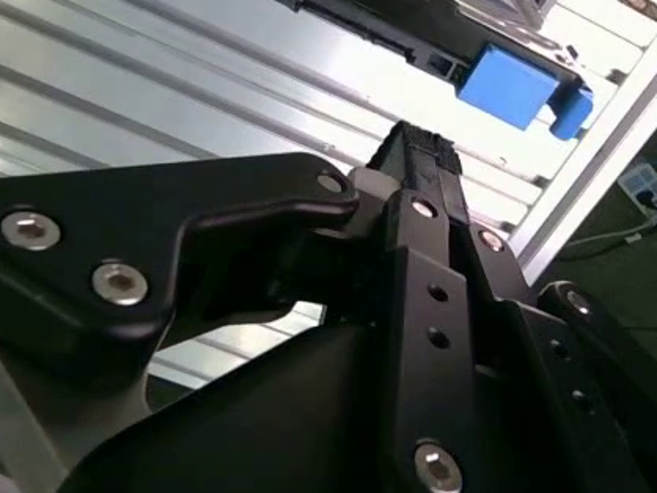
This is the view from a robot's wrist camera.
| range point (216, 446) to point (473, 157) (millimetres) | 343 |
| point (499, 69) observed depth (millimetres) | 188 |
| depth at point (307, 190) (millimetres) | 111 |
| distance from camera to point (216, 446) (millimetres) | 69 |
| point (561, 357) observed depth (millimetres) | 97 |
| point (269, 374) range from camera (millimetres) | 81 |
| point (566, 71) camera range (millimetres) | 188 |
